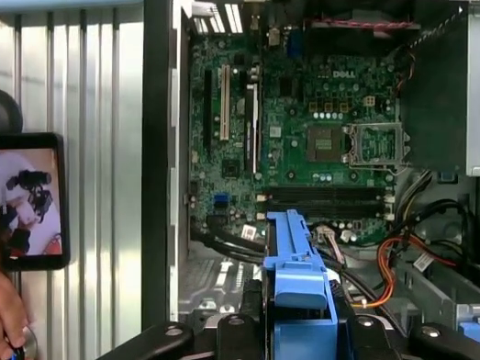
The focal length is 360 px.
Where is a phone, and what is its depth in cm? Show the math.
Pixel: (28, 160)
Opposite edges: (27, 133), (34, 270)
Apparent span = √((34 − 27)² + (270 − 133)²) = 137 px
Real span ≈ 16.5 cm
Depth = focal length × real span / apparent span = 360 × 16.5 / 137 = 43.4 cm
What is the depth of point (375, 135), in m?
0.43
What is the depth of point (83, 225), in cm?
44.5
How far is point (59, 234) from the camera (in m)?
0.43
